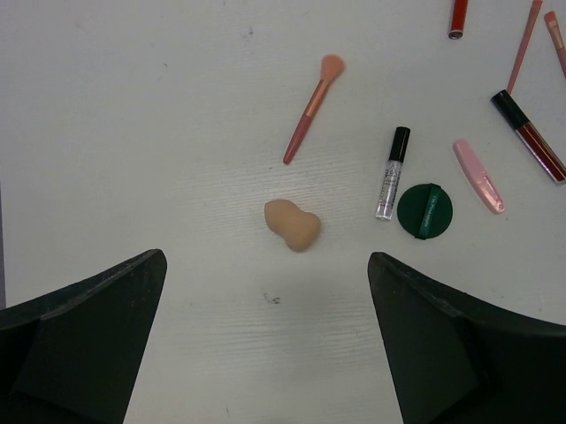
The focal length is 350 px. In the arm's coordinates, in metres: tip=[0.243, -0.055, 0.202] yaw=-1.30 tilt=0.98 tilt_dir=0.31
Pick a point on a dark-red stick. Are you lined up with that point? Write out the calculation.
Dark-red stick: at (529, 135)
Where the gripper would land if lowered straight down: (285, 253)
Gap right in the picture ~ 0.227 m
Gap up in the picture ~ 0.110 m
Picture right, in the arm's axes = (cos(yaw), sin(yaw)) = (cos(-1.30), sin(-1.30)) = (0.267, -0.964)
Picture up, in the arm's axes = (-sin(yaw), cos(yaw)) = (0.964, 0.267)
Move = gap right * picture right + gap up * picture up = 0.227 * (0.267, -0.964) + 0.110 * (0.964, 0.267) = (0.167, -0.189) m
Goal = tip + move = (0.243, -0.055) + (0.167, -0.189) = (0.410, -0.244) m
Distance to move = sqrt(0.167**2 + (-0.189)**2) = 0.252 m
Lined up (within 0.02 m)? 0.252 >= 0.02, so no
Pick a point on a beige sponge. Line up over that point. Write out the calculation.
Beige sponge: at (293, 224)
Where the gripper would land if lowered straight down: (285, 253)
Gap right in the picture ~ 0.008 m
Gap up in the picture ~ 0.026 m
Picture right, in the arm's axes = (cos(yaw), sin(yaw)) = (cos(-1.30), sin(-1.30)) = (0.267, -0.964)
Picture up, in the arm's axes = (-sin(yaw), cos(yaw)) = (0.964, 0.267)
Move = gap right * picture right + gap up * picture up = 0.008 * (0.267, -0.964) + 0.026 * (0.964, 0.267) = (0.027, -0.001) m
Goal = tip + move = (0.243, -0.055) + (0.027, -0.001) = (0.270, -0.056) m
Distance to move = sqrt(0.027**2 + (-0.001)**2) = 0.027 m
Lined up already (within 0.02 m)? 0.027 >= 0.02, so no
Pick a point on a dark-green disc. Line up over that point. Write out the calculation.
Dark-green disc: at (424, 210)
Where the gripper would land if lowered straight down: (285, 253)
Gap right in the picture ~ 0.130 m
Gap up in the picture ~ 0.041 m
Picture right, in the arm's axes = (cos(yaw), sin(yaw)) = (cos(-1.30), sin(-1.30)) = (0.267, -0.964)
Picture up, in the arm's axes = (-sin(yaw), cos(yaw)) = (0.964, 0.267)
Move = gap right * picture right + gap up * picture up = 0.130 * (0.267, -0.964) + 0.041 * (0.964, 0.267) = (0.074, -0.114) m
Goal = tip + move = (0.243, -0.055) + (0.074, -0.114) = (0.317, -0.169) m
Distance to move = sqrt(0.074**2 + (-0.114)**2) = 0.136 m
Lined up already (within 0.02 m)? 0.136 >= 0.02, so no
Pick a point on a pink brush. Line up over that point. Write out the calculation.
Pink brush: at (311, 110)
Where the gripper would land if lowered straight down: (285, 253)
Gap right in the picture ~ 0.025 m
Gap up in the picture ~ 0.138 m
Picture right, in the arm's axes = (cos(yaw), sin(yaw)) = (cos(-1.30), sin(-1.30)) = (0.267, -0.964)
Picture up, in the arm's axes = (-sin(yaw), cos(yaw)) = (0.964, 0.267)
Move = gap right * picture right + gap up * picture up = 0.025 * (0.267, -0.964) + 0.138 * (0.964, 0.267) = (0.140, 0.013) m
Goal = tip + move = (0.243, -0.055) + (0.140, 0.013) = (0.383, -0.042) m
Distance to move = sqrt(0.140**2 + 0.013**2) = 0.141 m
Lined up already (within 0.02 m)? 0.141 >= 0.02, so no
